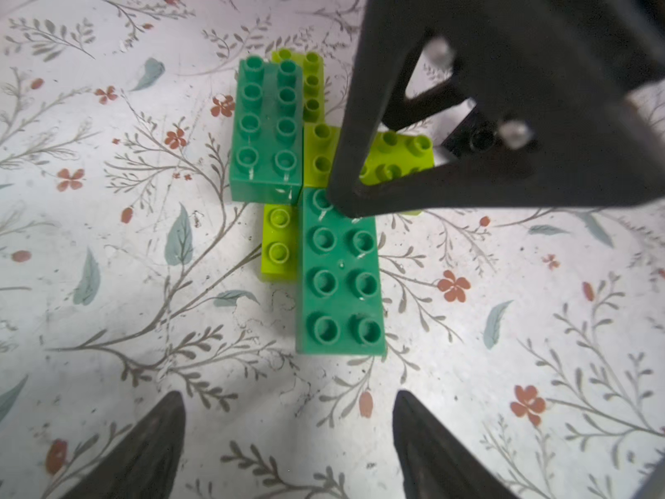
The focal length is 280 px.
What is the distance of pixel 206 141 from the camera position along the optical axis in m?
0.154

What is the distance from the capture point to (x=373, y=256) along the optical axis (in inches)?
4.61

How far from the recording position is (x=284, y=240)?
13.2 centimetres

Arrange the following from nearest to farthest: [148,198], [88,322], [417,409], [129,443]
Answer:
[129,443], [417,409], [88,322], [148,198]

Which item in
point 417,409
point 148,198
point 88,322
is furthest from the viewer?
point 148,198

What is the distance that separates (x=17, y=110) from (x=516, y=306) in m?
0.297

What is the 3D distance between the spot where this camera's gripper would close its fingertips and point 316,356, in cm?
4.1

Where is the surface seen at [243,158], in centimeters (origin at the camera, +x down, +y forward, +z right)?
(-3.8, 11.9, -4.0)

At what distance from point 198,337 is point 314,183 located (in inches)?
3.34

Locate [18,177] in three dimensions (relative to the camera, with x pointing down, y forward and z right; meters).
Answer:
(-0.035, 0.121, -0.161)

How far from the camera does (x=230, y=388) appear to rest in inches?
4.75

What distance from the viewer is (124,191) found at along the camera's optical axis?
0.133m

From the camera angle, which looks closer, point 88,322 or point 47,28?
point 88,322

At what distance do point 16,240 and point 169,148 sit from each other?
0.275 feet

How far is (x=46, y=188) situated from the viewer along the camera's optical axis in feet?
0.403

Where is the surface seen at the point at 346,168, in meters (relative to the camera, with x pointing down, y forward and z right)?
(-0.026, 0.096, 0.004)

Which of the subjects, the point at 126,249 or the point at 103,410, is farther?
the point at 126,249

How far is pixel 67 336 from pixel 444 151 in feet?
0.744

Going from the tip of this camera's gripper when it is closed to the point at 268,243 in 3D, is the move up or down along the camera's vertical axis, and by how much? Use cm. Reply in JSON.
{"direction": "up", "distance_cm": 5.2}

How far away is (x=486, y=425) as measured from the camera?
0.148m

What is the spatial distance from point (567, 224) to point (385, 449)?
173mm

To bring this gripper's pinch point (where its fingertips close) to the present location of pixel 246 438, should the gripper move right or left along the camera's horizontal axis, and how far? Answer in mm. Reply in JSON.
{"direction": "left", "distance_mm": 24}

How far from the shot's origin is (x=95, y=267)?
0.390 ft

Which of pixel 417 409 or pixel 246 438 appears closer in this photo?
pixel 417 409

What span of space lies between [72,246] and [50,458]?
8.4 cm

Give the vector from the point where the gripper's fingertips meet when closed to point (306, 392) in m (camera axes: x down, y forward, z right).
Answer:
(0.012, 0.034, 0.001)

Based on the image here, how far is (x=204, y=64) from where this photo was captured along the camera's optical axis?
6.68 inches
